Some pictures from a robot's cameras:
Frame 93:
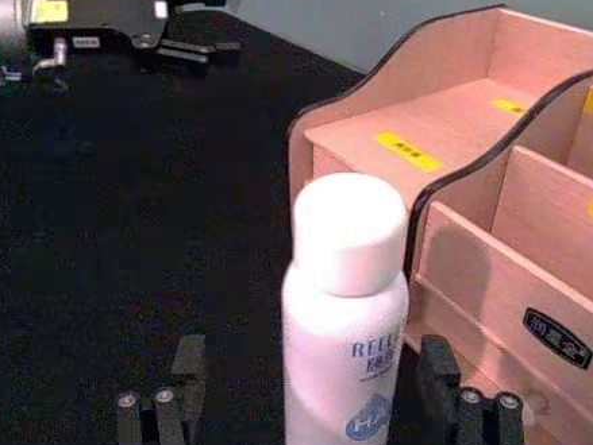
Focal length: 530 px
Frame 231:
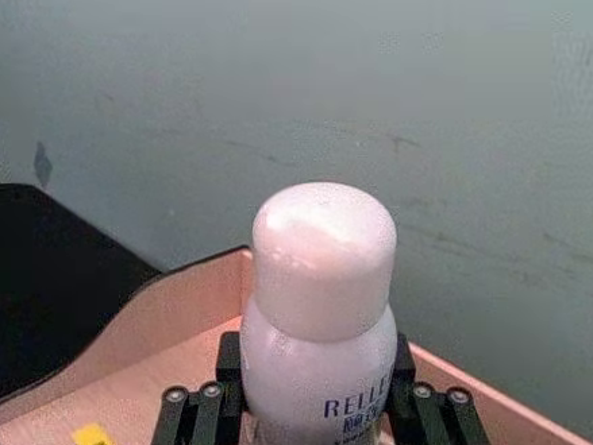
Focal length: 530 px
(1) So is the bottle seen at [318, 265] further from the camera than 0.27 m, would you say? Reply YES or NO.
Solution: NO
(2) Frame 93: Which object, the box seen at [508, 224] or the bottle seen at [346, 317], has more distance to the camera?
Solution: The box is the farther one.
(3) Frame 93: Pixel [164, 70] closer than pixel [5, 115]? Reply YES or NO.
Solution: YES
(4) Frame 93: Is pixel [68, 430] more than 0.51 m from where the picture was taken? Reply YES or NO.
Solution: NO
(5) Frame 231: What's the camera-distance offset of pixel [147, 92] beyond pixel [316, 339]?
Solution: 0.431 m farther.
